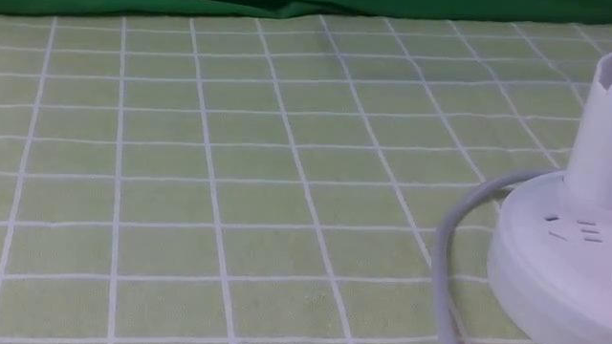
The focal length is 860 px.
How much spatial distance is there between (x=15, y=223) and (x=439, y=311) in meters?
0.194

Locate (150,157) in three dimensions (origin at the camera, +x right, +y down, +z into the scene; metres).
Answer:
(-0.082, -0.008, 0.453)

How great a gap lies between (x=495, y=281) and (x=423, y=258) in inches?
1.40

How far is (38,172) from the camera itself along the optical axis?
0.428 metres

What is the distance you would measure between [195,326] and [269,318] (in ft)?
0.101

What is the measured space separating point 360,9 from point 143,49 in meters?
0.171

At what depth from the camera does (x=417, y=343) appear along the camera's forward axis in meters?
0.350

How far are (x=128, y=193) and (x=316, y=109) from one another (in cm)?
14.2

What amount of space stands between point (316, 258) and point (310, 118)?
0.135 m

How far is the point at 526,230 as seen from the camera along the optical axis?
37.7cm

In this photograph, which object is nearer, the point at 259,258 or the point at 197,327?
the point at 197,327

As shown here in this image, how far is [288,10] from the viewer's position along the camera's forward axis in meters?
0.639

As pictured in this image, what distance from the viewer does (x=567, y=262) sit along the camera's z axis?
1.172 ft

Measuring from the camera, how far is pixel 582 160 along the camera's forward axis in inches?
15.61

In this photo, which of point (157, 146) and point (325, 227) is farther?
point (157, 146)

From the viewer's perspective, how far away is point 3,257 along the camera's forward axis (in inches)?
14.51

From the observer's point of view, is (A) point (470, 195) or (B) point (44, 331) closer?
(B) point (44, 331)

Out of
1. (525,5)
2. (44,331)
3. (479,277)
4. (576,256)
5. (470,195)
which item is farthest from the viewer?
(525,5)

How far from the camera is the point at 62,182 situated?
423mm

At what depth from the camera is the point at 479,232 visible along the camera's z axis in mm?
423

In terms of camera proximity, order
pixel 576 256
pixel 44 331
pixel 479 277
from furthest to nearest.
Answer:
pixel 479 277
pixel 576 256
pixel 44 331

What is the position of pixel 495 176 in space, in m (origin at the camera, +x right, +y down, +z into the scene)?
(0.100, 0.003, 0.471)

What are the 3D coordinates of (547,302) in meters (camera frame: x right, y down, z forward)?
(0.094, 0.052, 0.348)
